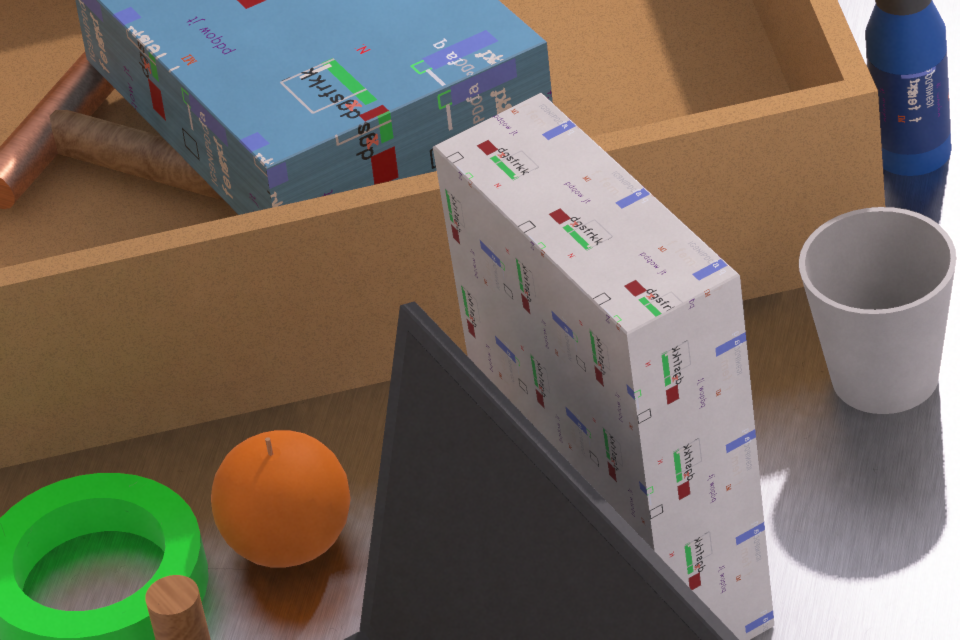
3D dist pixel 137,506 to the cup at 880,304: 0.4 meters
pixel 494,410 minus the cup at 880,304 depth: -0.3 meters
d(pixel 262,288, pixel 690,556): 0.3 meters
